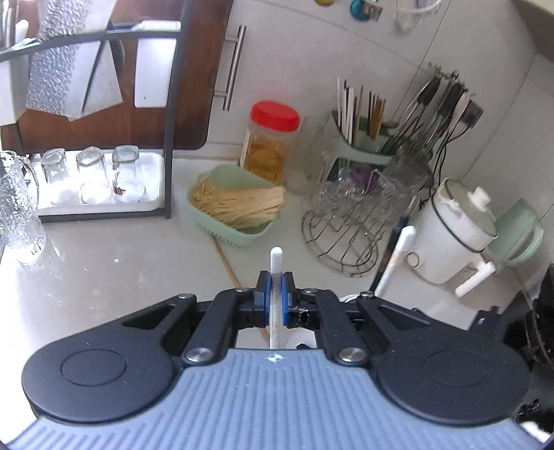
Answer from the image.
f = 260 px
Tell me the distance from the viewpoint to the red-lidded jar at (x=270, y=142). Answer in inches. Answer in a sentence. -> The red-lidded jar at (x=270, y=142) lies at roughly 17.8 inches from the camera.
How far does the camera sit from the wooden chopstick at (x=224, y=260) (inches)? Answer in a sentence. -> The camera is separated from the wooden chopstick at (x=224, y=260) by 15.4 inches.
Roughly how much farther back than pixel (x=143, y=339) is the white electric pot at (x=453, y=225) (inches)? Answer in a sentence. -> Seen from the camera, the white electric pot at (x=453, y=225) lies further off than pixel (x=143, y=339) by about 13.6 inches.
I'd like the distance from the camera to the green utensil holder at (x=364, y=142). Answer in inches. Answer in a sentence. -> In this image, the depth of the green utensil holder at (x=364, y=142) is roughly 21.2 inches.
Camera distance of pixel (x=376, y=336) (inches)? Answer in a sentence. -> The camera sees pixel (x=376, y=336) at a depth of 3.0 inches.
